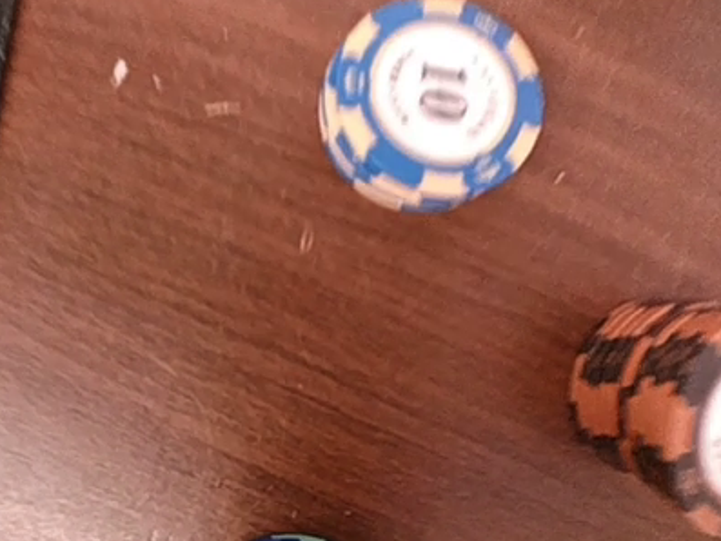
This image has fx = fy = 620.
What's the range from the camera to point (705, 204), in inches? 5.2 in
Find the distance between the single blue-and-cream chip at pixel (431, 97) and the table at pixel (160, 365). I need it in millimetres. 74 mm
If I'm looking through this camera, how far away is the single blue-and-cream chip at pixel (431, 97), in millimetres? 111 mm
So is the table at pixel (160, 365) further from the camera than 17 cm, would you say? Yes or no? No
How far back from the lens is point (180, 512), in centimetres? 11.6 cm
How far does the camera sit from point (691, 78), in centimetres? 13.3 cm
